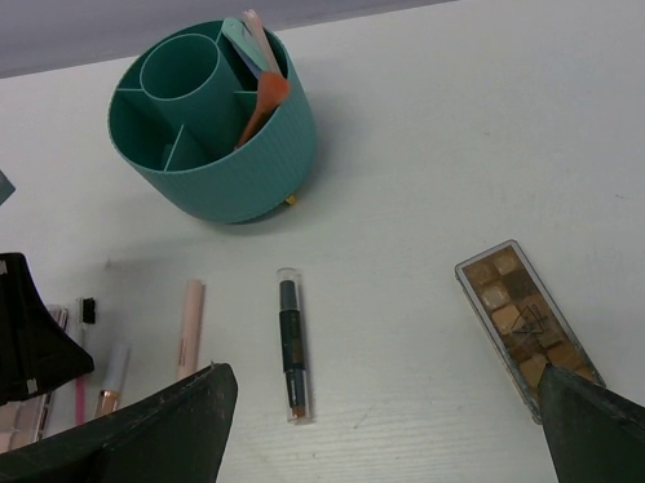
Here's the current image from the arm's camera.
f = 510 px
In standard image coordinates, is the x value of the teal divided cup located at (x=213, y=125) greater than half the image width?
Answer: no
Suppose the wrist-camera picture is spun 180 degrees. Of the teal divided cup located at (x=213, y=125) or the dark stick located at (x=290, y=342), which ends up closer to the image's top?
Answer: the dark stick
If things can only be pushed rightward in the camera's view, which of the brown palette located at (x=524, y=319) or the teal divided cup located at (x=213, y=125) should be pushed to widen the gap between them?
Answer: the brown palette
Of two statements, 'the brown palette located at (x=524, y=319) is left of the centre' and 'the brown palette located at (x=524, y=319) is right of the centre', which is false, the second or the first?
Answer: the first
